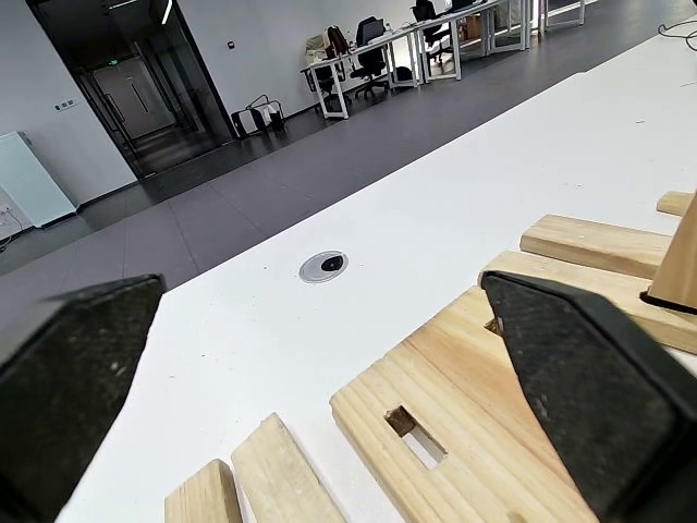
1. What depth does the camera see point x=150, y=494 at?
roughly 22.1 centimeters
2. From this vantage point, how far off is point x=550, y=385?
roughly 6.9 centimeters
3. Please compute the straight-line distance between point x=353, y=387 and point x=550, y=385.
roughly 15.9 centimeters
